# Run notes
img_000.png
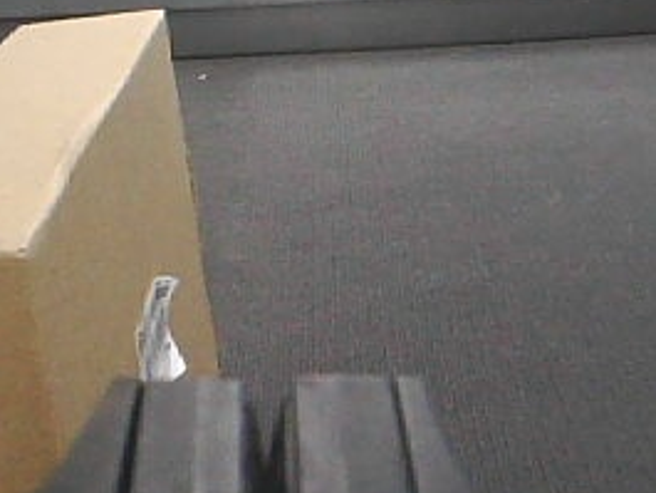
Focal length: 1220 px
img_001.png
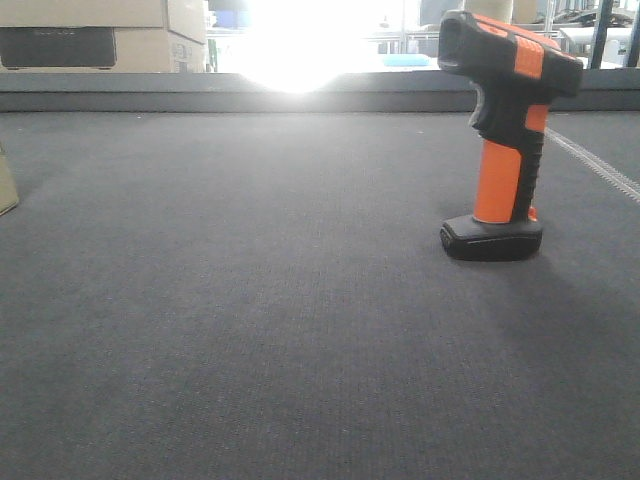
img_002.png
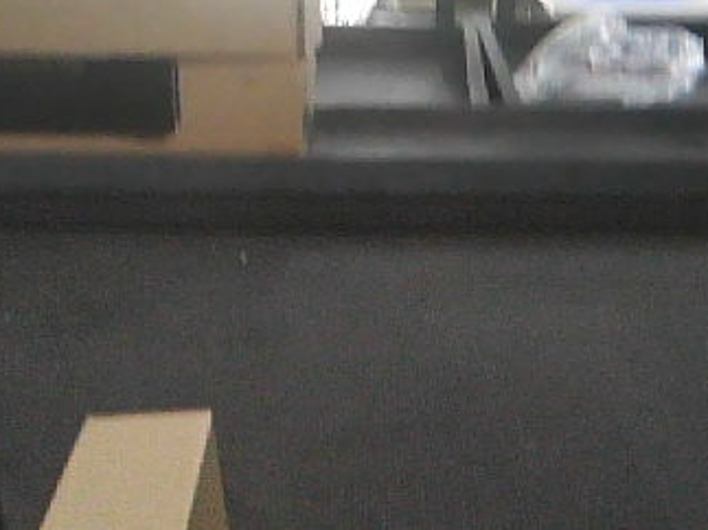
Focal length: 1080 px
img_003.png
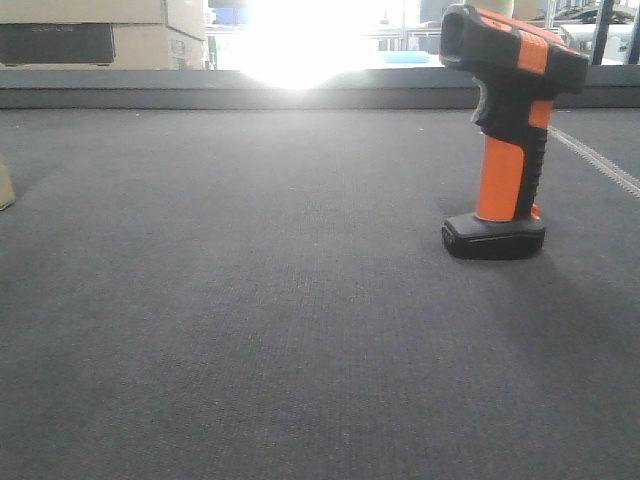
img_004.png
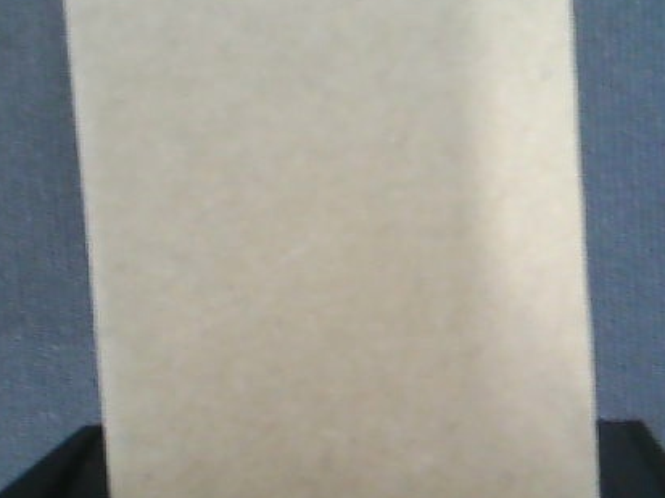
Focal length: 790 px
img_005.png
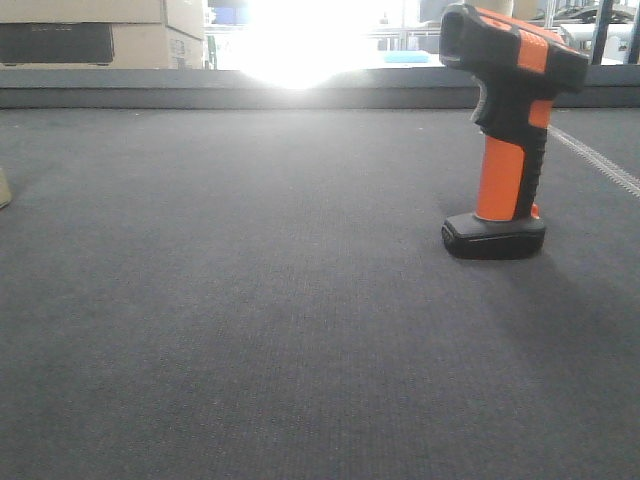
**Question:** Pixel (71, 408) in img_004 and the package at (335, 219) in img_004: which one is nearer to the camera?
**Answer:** The package at (335, 219) in img_004

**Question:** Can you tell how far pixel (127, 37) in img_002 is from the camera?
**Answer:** 96.9 cm

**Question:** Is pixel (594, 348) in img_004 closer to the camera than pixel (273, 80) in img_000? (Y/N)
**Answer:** Y

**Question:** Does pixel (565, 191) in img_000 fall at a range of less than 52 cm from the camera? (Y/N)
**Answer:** N

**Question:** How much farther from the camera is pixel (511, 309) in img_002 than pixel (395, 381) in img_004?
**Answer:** 79.3 cm

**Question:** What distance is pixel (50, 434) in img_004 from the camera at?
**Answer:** 26.6 cm

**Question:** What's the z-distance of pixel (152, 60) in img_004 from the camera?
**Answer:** 8.0 cm

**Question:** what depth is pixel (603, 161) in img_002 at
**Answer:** 98.3 cm

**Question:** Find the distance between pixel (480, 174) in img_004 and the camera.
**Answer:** 7.9 cm

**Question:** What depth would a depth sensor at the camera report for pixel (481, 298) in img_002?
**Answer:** 88.7 cm

